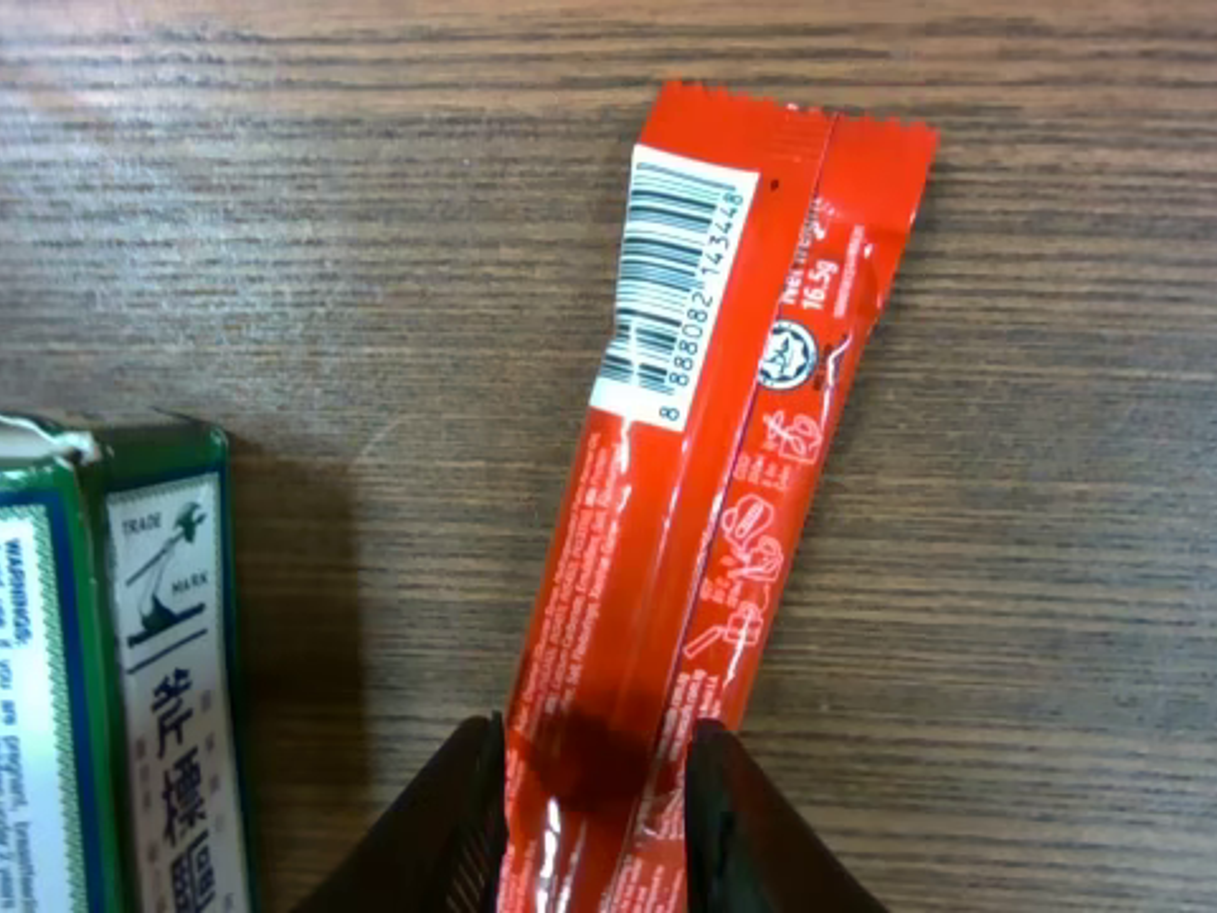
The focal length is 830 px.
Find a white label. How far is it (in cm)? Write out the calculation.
Location: (688, 194)
Edges: (633, 418), (697, 160)
Size in pixels = √((697 - 633)² + (418 - 160)²) = 266 px
Real size ≈ 3.3 cm
Depth = focal length · real size / size in pixels = 830 · 3.3 / 266 = 10.3 cm
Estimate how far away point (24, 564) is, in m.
0.08
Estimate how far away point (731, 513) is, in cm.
9.9
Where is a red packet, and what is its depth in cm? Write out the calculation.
Location: (772, 188)
Edges: (571, 477), (795, 544)
Size in pixels = √((795 - 571)² + (544 - 477)²) = 234 px
Real size ≈ 2.9 cm
Depth = focal length · real size / size in pixels = 830 · 2.9 / 234 = 10.3 cm
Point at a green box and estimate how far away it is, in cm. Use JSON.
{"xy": [51, 518], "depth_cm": 8.1}
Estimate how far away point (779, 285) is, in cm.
9.8
